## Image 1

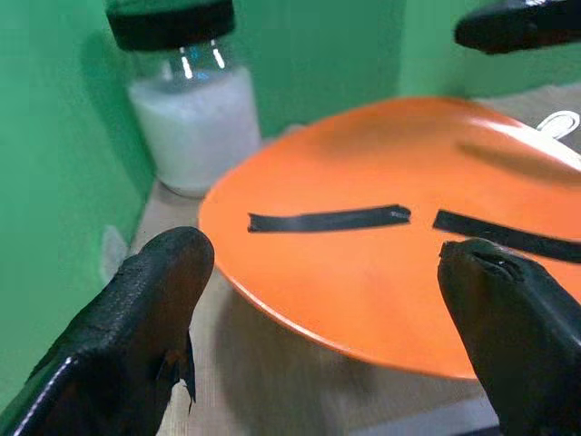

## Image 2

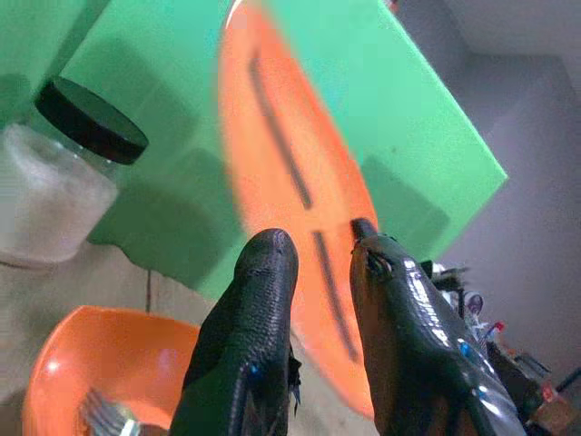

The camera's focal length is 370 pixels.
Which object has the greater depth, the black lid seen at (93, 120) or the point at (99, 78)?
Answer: The point at (99, 78) is further.
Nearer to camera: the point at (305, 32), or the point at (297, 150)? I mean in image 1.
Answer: The point at (297, 150).
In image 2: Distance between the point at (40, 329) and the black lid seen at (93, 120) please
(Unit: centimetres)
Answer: They're about 17.6 centimeters apart.
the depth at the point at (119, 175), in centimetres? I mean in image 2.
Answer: Estimated at 36.3 centimeters.
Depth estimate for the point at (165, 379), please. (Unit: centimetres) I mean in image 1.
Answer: It's about 7.2 centimeters away.
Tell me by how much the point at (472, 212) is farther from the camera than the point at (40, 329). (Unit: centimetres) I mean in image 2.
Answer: by 35.4 centimeters
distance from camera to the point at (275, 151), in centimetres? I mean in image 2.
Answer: Depth: 20.7 centimeters.
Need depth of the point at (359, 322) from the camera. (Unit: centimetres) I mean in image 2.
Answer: I'd say 8.9 centimeters.
